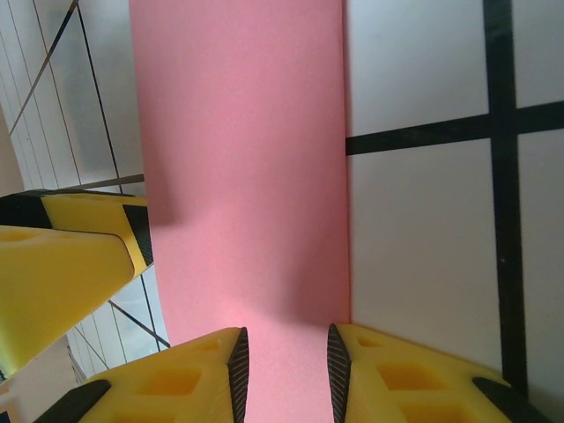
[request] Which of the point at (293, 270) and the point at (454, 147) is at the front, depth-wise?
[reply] I'd say the point at (454, 147).
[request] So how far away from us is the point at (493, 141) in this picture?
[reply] Close to 5.7 centimetres.
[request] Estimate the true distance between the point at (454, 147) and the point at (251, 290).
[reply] That's roughly 7.7 centimetres.
